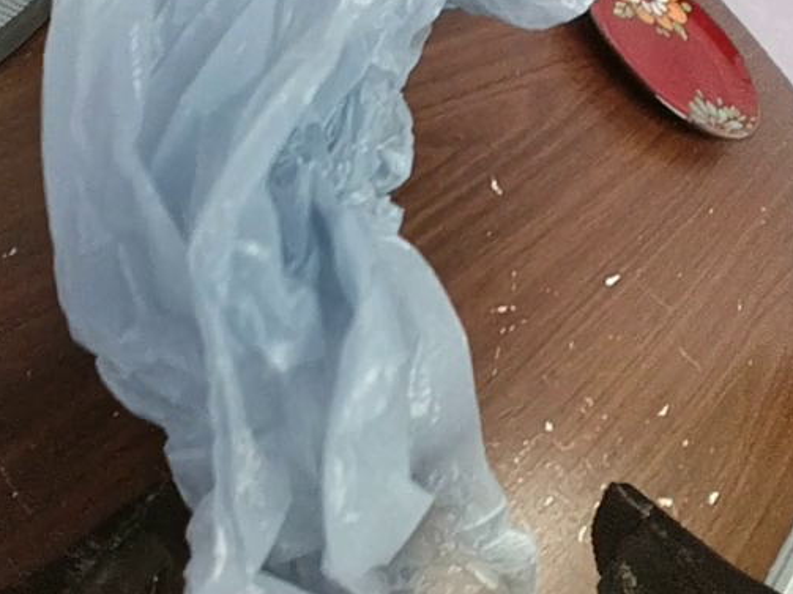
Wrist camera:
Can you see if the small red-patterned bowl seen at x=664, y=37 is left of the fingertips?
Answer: No
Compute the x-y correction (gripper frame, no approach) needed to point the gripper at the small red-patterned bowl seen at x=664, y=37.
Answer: Right: 7.5 inches, up: 3.5 inches
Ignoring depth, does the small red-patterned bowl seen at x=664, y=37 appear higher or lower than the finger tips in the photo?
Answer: Higher
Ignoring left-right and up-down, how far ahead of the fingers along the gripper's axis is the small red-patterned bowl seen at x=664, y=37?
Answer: 11.3 inches
